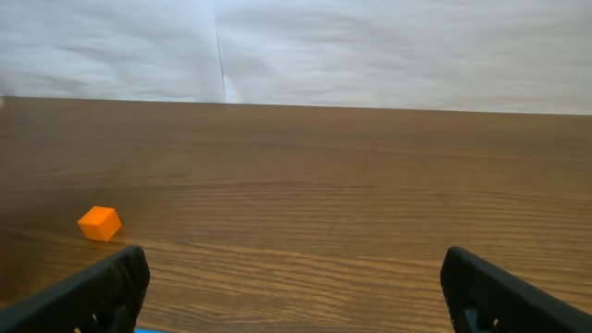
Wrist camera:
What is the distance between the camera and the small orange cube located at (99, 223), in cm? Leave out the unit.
32
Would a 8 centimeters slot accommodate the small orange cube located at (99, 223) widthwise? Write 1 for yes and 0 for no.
1
